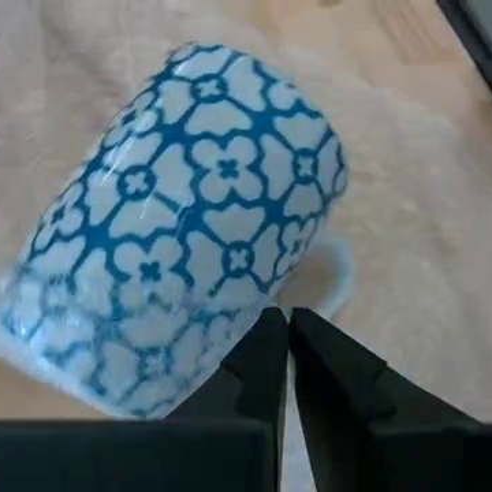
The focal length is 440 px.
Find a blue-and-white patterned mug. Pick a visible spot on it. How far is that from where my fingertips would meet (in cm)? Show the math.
Where the fingertips would meet: at (289, 327), depth ≈ 11.0 cm
Blue-and-white patterned mug: at (182, 220), depth ≈ 11.8 cm
Ahead = object depth − fingertip depth = 11.8 − 11.0 = 0.8 cm
Right of the fingertips ≈ -2.8 cm
Down from the fingertips ≈ -2.7 cm
Straight-line distance = √(ahead² + right² + down²) = √(0.8² + (-2.8)² + (-2.7)²) = 4.0 cm
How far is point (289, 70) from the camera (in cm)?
25.2
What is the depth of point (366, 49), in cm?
26.2
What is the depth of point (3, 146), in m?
0.220
